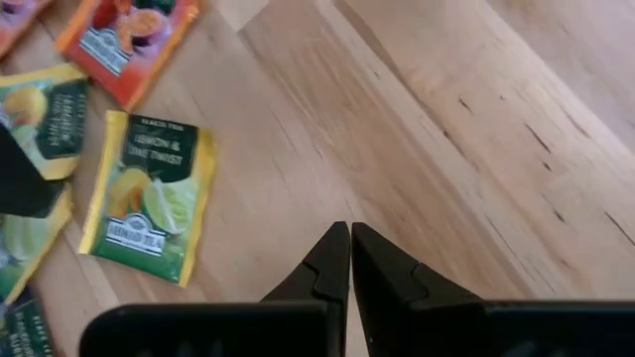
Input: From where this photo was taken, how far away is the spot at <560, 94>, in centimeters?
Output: Maybe 12.1 cm.
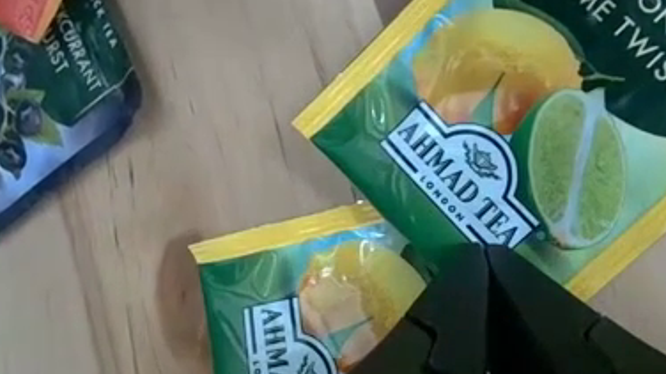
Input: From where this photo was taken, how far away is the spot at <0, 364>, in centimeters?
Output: Maybe 15.2 cm.
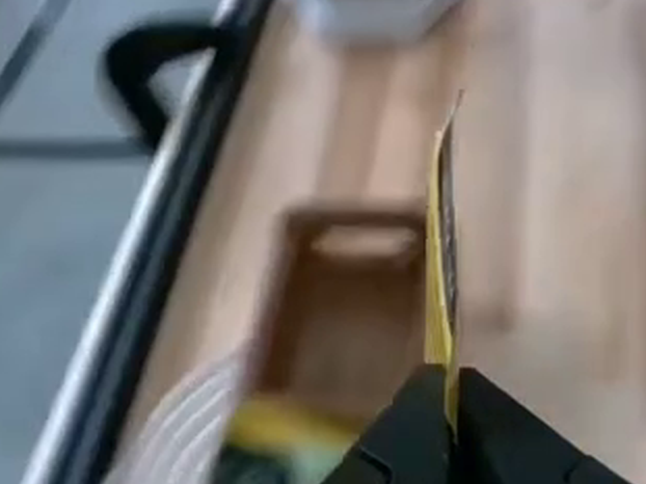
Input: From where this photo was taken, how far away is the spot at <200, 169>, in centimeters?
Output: Maybe 41.4 cm.
